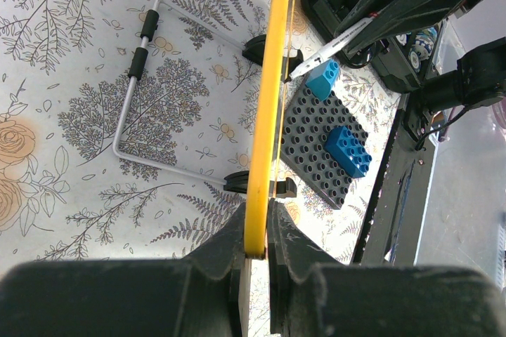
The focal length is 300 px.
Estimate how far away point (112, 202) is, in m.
0.228
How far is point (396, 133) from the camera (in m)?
0.494
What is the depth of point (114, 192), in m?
0.229
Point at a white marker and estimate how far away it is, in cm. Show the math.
Position in the image: (334, 45)
Edge pixels: (291, 78), (372, 17)
Size in the image = √((372 - 291)² + (78 - 17)²) = 101 px
Physical size ≈ 7.6 cm
Depth = focal length · physical size / size in the image = 300 · 7.6 / 101 = 22.6 cm
